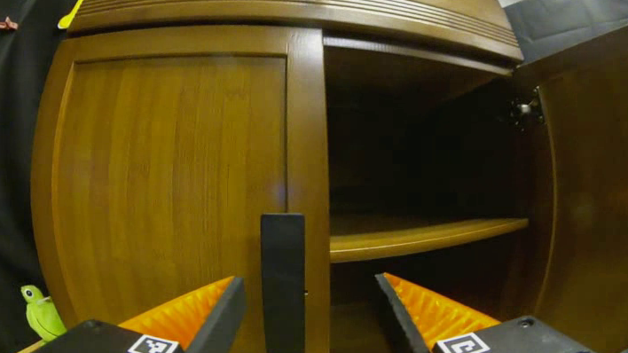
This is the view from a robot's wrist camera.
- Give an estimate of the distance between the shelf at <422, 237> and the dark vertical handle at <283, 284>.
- 16.3 cm
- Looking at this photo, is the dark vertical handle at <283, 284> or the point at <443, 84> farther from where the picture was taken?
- the point at <443, 84>
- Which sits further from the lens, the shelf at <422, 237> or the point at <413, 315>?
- the shelf at <422, 237>
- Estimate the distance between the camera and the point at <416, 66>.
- 31.4 cm
